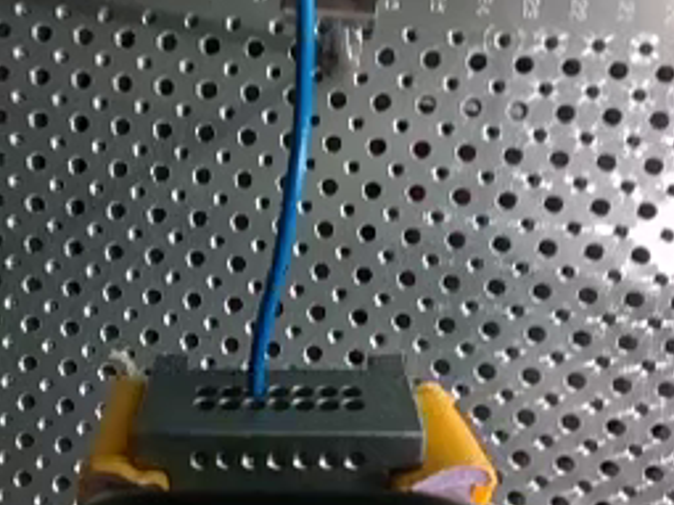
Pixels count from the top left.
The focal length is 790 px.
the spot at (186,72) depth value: 37.0 centimetres.
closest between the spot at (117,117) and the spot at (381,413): The spot at (381,413).
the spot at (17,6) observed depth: 36.9 centimetres.
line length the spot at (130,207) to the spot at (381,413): 28.5 centimetres.
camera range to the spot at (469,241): 37.1 centimetres.
